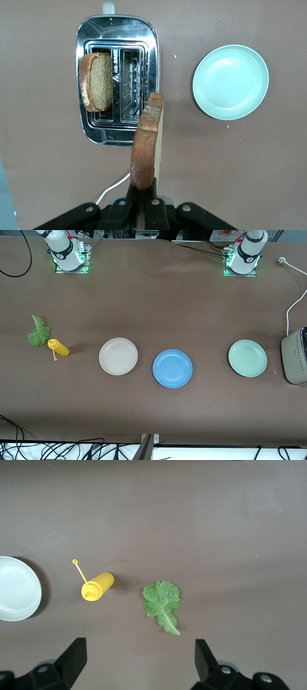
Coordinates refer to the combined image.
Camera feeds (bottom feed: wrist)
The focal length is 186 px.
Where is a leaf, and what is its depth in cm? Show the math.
Pixel: (163, 601)
Endpoints: (161, 581), (161, 627)
Span in pixels = 627 - 581 = 46 px
Real span ≈ 13.9 cm
Distance from the camera = focal length · real span / span in pixels = 186 · 13.9 / 46 = 56.2 cm
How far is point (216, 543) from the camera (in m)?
0.542
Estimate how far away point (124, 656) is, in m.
0.608
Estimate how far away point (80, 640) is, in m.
0.142
